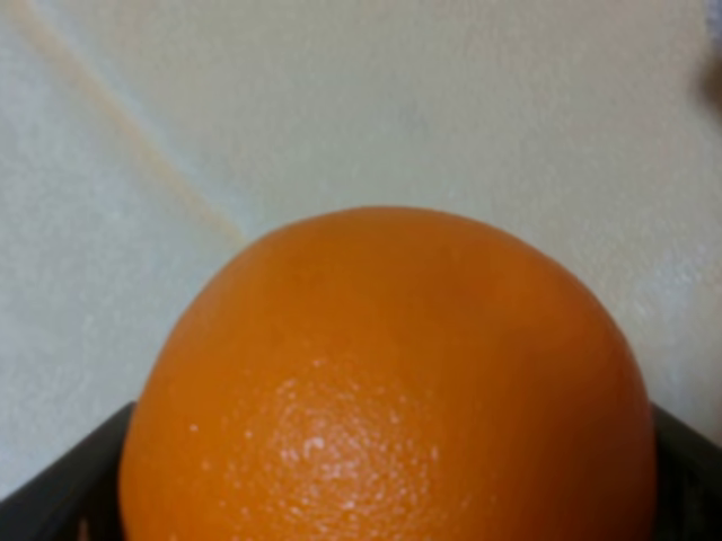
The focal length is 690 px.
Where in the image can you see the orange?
(389, 384)

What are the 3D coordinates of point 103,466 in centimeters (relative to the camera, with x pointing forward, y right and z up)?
(9.3, -3.5, -2.6)

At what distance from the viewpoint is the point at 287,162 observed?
7.96 inches

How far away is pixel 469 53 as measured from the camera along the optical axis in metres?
0.191

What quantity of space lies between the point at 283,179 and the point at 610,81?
0.095m

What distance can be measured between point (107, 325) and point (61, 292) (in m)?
0.018

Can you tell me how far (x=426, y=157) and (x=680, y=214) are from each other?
71 mm

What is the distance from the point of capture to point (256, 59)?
198 mm

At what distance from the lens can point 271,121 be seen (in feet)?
0.659

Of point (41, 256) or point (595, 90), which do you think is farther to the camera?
point (41, 256)

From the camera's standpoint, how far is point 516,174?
0.637 feet

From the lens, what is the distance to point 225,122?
20.3 cm

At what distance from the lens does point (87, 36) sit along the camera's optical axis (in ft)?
0.667

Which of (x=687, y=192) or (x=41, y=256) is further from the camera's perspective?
(x=41, y=256)

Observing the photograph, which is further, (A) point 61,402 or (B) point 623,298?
(A) point 61,402

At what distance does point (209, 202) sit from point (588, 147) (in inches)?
4.35

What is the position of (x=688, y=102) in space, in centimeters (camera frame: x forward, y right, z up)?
(18.6, 8.7, 4.5)

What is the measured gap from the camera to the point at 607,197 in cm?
19.3
